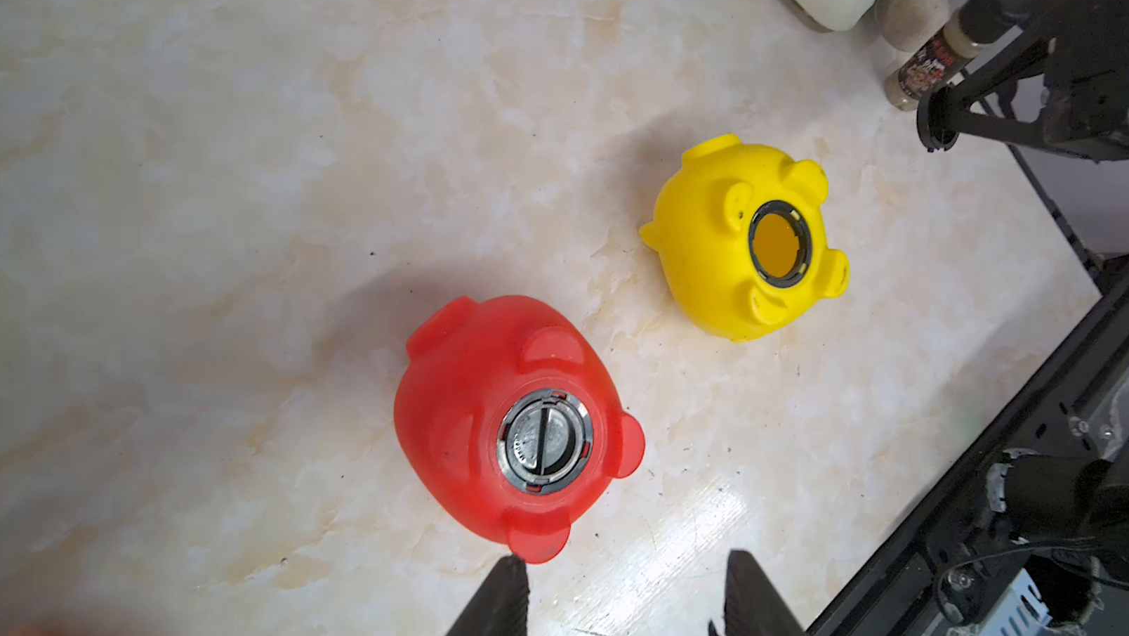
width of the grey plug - 4 cm.
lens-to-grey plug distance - 22 cm.
